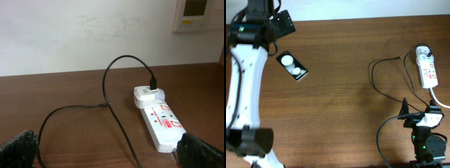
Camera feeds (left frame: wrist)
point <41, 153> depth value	28cm
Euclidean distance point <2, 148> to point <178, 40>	67cm
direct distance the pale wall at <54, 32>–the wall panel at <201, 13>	55cm
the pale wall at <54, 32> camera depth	54cm
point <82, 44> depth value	58cm
